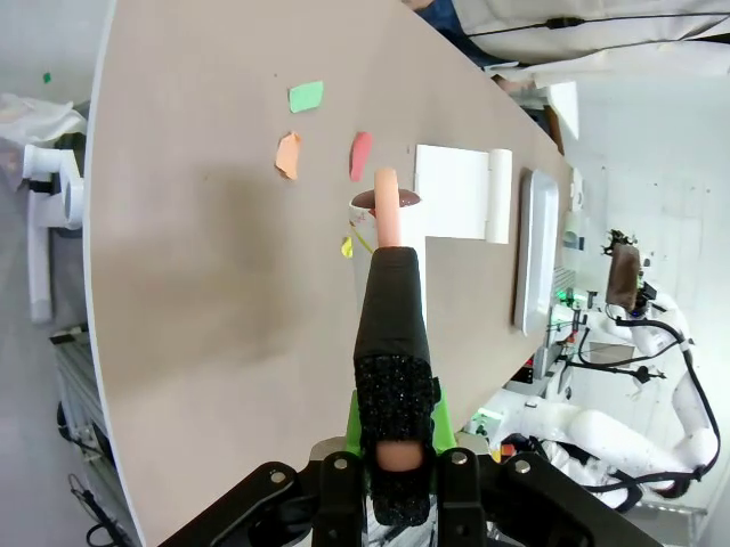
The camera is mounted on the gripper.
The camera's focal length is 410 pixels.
The spot at (650, 305) is at a depth of 1.03 m.
As for the spot at (300, 242) and the spot at (139, 285), the farther away is the spot at (300, 242).
Relative to the camera, the spot at (242, 300) sits at a depth of 0.28 m.
Measured from the camera, the spot at (118, 383) is 0.21 m away.
